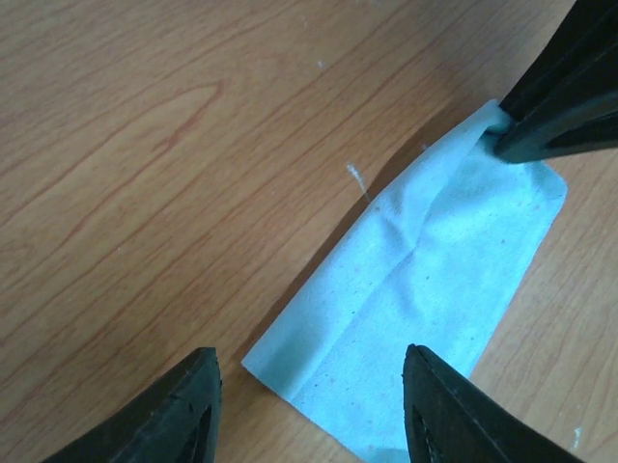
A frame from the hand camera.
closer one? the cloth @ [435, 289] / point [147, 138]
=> point [147, 138]
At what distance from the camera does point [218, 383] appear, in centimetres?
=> ~10.0 centimetres
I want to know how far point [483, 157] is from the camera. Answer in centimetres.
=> ~14.8 centimetres
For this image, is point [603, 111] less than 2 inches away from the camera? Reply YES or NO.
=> NO
